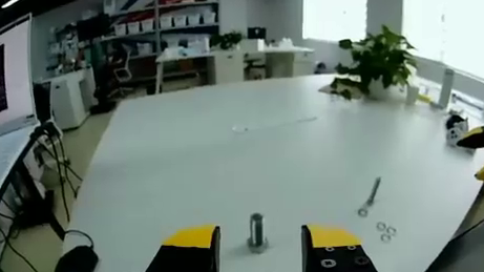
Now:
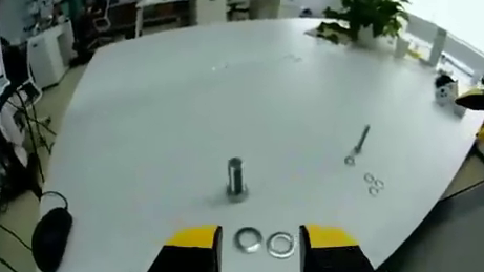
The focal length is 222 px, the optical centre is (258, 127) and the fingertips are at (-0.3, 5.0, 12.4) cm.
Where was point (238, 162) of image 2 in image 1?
[259, 217]
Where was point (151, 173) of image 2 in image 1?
[176, 225]
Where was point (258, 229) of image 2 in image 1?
out of view
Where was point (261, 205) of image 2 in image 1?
[280, 255]
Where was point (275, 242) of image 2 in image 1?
out of view
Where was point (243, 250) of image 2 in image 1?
out of view
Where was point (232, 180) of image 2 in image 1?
[253, 233]
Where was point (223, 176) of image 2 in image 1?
[245, 231]
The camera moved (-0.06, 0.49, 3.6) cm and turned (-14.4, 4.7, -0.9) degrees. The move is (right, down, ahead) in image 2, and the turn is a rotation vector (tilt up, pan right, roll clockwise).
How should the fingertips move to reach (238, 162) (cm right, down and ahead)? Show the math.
Match in image 1: (259, 217)
Lens distortion: small
Without the rotation = (259, 217) rotated by (14.4, -4.7, 0.9) degrees = (240, 157)
Disparity in y = 157 - 162 = -5 px, too small to triangulate
Estimated depth ≈ 26.9 cm
Right of the camera = (x - centre x) · depth / focal length = (238 - 258) · 26.9 / 222 = -2.4 cm
Down from the camera = (y - centre y) · depth / focal length = (162 - 127) · 26.9 / 222 = 4.2 cm
Offset = (right, down, depth) - fingertips = (-2.4, 4.2, 26.9) - (-0.3, 5.0, 12.4) = (-2.1, -0.8, 14.5) cm
Would the fingertips close on that exact spot? no
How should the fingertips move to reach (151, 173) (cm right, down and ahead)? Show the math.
Match in image 1: (176, 225)
Lens distortion: too large to triangulate
Estimated depth ≈ 32.2 cm
Right of the camera ≈ -17.1 cm
Down from the camera ≈ 7.4 cm
Offset = (right, down, depth) - fingertips = (-17.1, 7.4, 32.2) - (-0.3, 5.0, 12.4) = (-16.8, 2.4, 19.8) cm
Would the fingertips close on that exact spot? no
